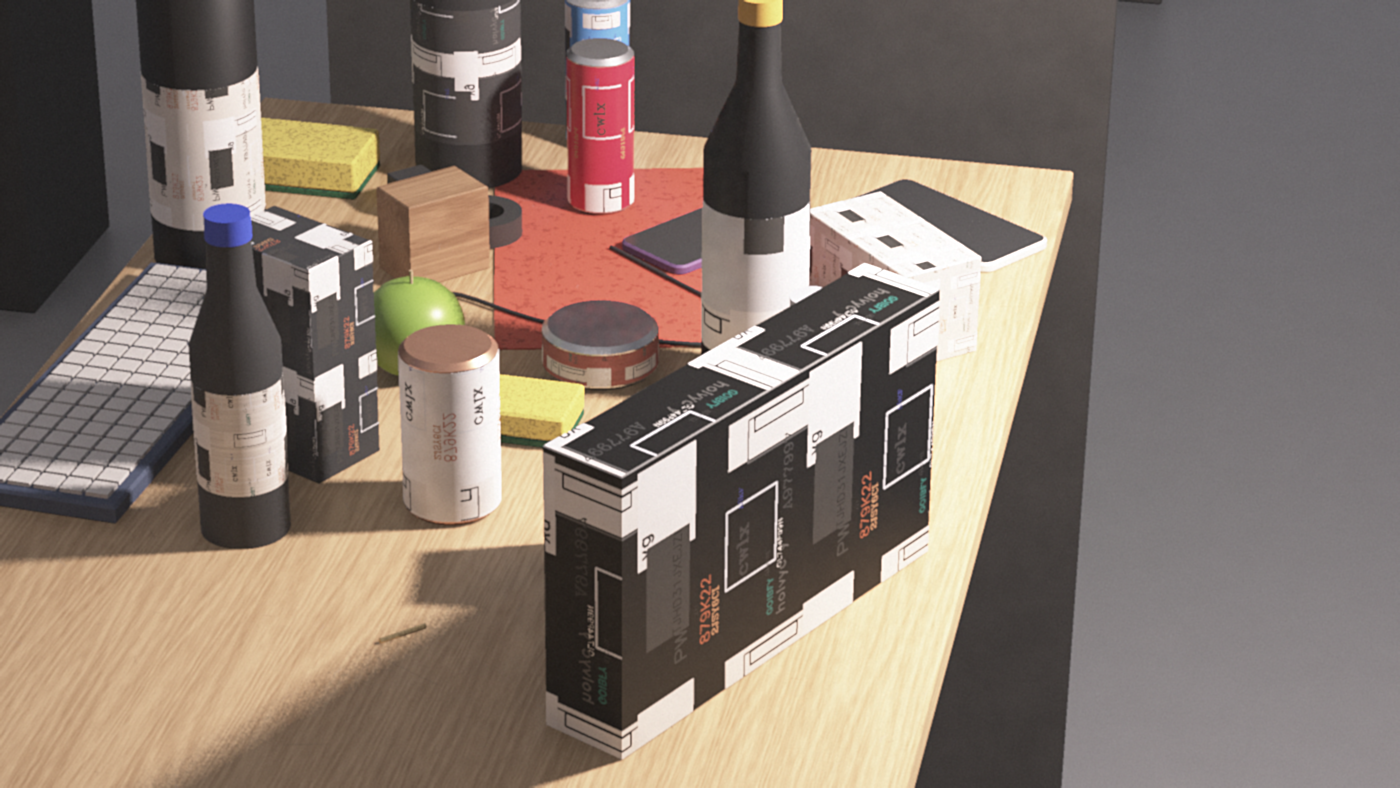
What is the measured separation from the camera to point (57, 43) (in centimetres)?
428.4

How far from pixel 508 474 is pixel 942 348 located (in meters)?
0.357

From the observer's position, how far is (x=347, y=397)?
232.8cm

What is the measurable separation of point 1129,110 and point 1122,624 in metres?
1.424

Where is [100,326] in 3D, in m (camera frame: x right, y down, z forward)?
(-0.440, -0.050, 2.503)

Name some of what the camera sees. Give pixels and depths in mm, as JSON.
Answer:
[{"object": "can", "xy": [600, 126], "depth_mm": 2679}]

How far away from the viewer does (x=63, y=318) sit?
4.301m

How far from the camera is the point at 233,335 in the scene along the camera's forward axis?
2.186m

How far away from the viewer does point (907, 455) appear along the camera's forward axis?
86.58 inches

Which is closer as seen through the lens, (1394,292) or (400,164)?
(400,164)

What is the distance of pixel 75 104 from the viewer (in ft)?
14.328

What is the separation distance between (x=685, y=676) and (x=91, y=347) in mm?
628

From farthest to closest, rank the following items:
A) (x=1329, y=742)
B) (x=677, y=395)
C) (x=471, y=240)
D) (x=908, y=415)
1. (x=1329, y=742)
2. (x=471, y=240)
3. (x=908, y=415)
4. (x=677, y=395)

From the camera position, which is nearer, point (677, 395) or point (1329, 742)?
point (677, 395)

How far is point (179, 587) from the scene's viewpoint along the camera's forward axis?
2210 mm

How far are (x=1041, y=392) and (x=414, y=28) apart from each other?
75.0 centimetres

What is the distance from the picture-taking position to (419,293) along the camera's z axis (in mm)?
2441

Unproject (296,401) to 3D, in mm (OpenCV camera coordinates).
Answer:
(-274, 5, 2313)
